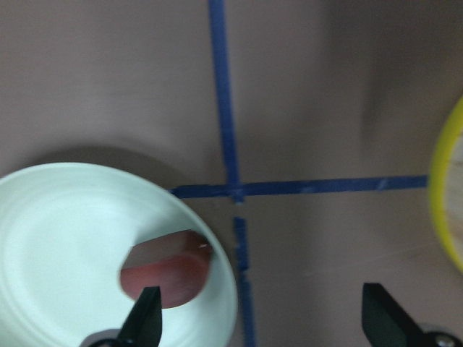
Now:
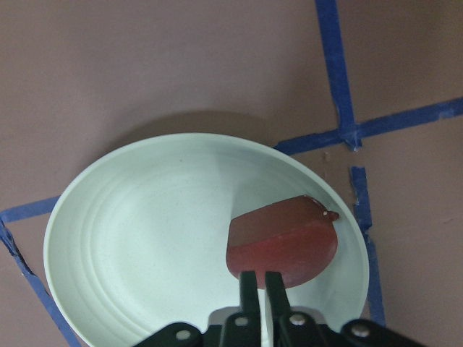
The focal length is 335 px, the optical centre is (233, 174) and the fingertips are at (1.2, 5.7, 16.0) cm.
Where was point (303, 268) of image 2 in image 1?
[176, 289]
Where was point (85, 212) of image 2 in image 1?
[1, 213]
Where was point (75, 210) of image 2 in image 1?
out of view
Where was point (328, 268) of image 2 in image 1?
[203, 295]
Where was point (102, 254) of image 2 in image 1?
[10, 254]
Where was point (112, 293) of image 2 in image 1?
[13, 292]
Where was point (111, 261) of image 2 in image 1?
[18, 262]
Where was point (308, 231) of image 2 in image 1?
[183, 259]
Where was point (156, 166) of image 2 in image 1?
[71, 186]
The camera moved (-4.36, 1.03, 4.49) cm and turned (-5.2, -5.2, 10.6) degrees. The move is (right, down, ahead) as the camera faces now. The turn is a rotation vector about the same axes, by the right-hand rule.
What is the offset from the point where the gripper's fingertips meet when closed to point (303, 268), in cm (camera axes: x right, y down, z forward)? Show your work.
Same point in image 1: (176, 289)
Lens distortion: small
Without the rotation = (176, 289) rotated by (5.2, 5.2, -10.6) degrees = (226, 261)
Disparity in x = 226 - 303 = -77 px
Pixels from centre = 226 - 233 = -7 px
Depth = (focal length · move right - pixels from centre · move ahead) / disparity = (335 · (-4.36) - (-7) · 4.49) / (-77) = (-1460.6 - (-31.43)) / (-77) = -1429.17 / (-77) = 18.6 cm
Right of the camera = (x - centre x) · depth / focal length = (303 - 233) · 18.6 / 335 = 3.9 cm
Down from the camera = (y - centre y) · depth / focal length = (268 - 174) · 18.6 / 335 = 5.2 cm
From the fingertips = (right, down, depth) - fingertips = (3.9, 5.2, 18.6) - (1.2, 5.7, 16.0) = (2.7, -0.5, 2.6) cm
Would the fingertips close on that exact spot? no
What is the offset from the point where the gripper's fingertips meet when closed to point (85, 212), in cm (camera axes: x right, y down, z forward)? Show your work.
Same point in image 1: (1, 213)
Lens distortion: small
Without the rotation = (1, 213) rotated by (5.2, 5.2, -10.6) degrees = (53, 218)
Disparity in x = 53 - 85 = -32 px
Pixels from centre = 53 - 233 = -180 px
Depth = (focal length · move right - pixels from centre · move ahead) / disparity = (335 · (-4.36) - (-180) · 4.49) / (-32) = (-1460.6 - (-808.2)) / (-32) = -652.4 / (-32) = 20.4 cm
Right of the camera = (x - centre x) · depth / focal length = (85 - 233) · 20.4 / 335 = -9.0 cm
Down from the camera = (y - centre y) · depth / focal length = (212 - 174) · 20.4 / 335 = 2.3 cm
From the fingertips = (right, down, depth) - fingertips = (-9.0, 2.3, 20.4) - (1.2, 5.7, 16.0) = (-10.2, -3.4, 4.4) cm
Would the fingertips close on that exact spot? no
